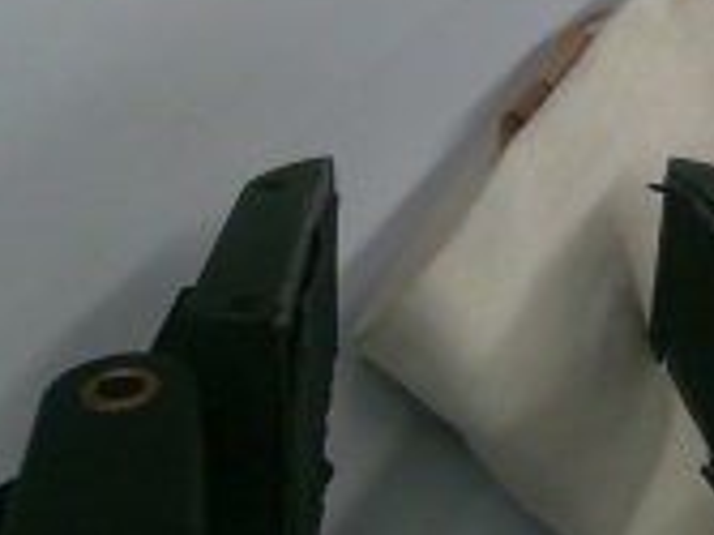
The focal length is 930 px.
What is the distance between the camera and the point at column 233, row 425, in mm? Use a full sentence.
From the lens, the point at column 233, row 425 is about 73 millimetres away.
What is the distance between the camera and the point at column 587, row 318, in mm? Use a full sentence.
From the lens, the point at column 587, row 318 is about 95 millimetres away.
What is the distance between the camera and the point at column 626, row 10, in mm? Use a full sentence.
From the lens, the point at column 626, row 10 is about 115 millimetres away.
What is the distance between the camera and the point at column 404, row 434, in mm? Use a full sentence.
From the lens, the point at column 404, row 434 is about 120 millimetres away.
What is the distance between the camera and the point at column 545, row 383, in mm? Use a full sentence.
From the lens, the point at column 545, row 383 is about 92 millimetres away.
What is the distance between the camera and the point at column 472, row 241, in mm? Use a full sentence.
From the lens, the point at column 472, row 241 is about 93 millimetres away.
